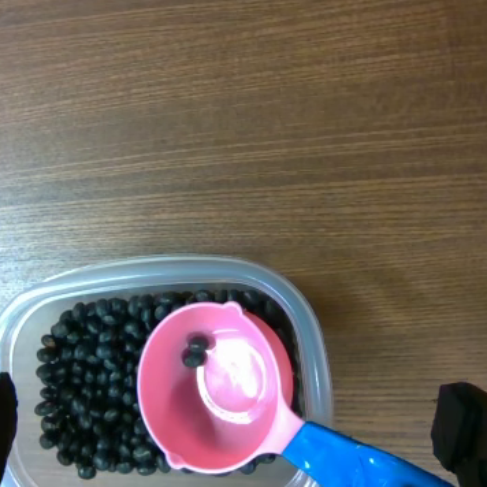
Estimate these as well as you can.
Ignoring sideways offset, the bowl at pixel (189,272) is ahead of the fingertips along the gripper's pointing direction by 4.0 inches.
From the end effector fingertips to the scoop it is 5.1 inches.
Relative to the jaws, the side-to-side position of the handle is 1.7 inches right.
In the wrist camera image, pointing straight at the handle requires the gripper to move down.
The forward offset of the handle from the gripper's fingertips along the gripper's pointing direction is 1.8 inches.
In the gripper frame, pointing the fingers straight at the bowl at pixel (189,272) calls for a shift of 0.8 inches left and 0.9 inches down.
